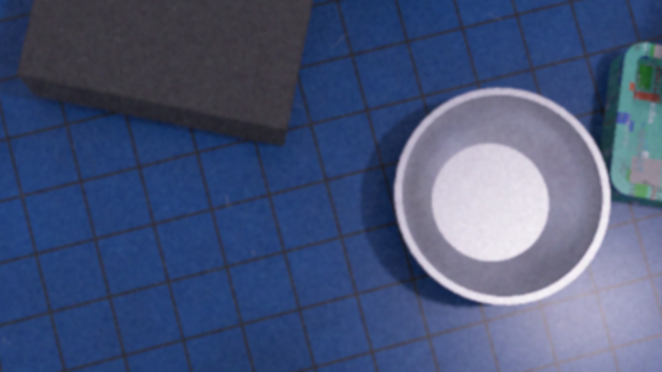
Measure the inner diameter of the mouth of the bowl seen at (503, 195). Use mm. approximately 103 millimeters
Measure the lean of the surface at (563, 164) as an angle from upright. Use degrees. approximately 56 deg
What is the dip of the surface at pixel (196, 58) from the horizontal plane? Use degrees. approximately 0 deg
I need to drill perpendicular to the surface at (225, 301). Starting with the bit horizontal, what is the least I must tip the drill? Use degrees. approximately 90 deg
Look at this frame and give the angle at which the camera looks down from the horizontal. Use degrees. approximately 79 deg
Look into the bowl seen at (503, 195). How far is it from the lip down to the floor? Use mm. approximately 23 millimeters
